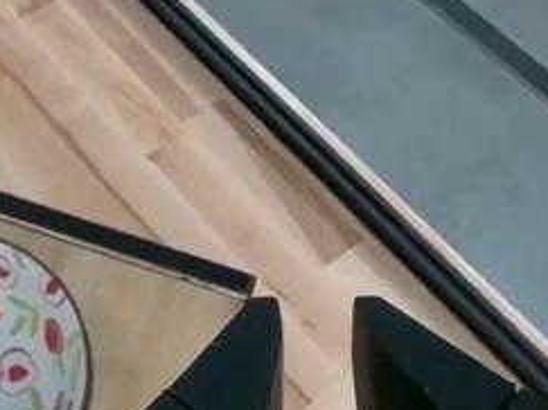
Which has the lower depth value, the spot at (84, 75) or the spot at (294, 12)?
Answer:
spot at (84, 75)
For this image, determine the depth of the spot at (384, 255). (Unit: m) A rough figure will do. Just the number.
Answer:
0.6
The spot at (402, 158) is less than 0.92 meters from camera, true? Yes or no?
Answer:
no
From the camera's point of view, is the spot at (485, 152) more than 4 meters away? Yes or no?
Answer:
no
Give the depth of the spot at (25, 125) relative to the camera. (Unit: m) A rough figure will do. Just the number.
Answer:
0.6
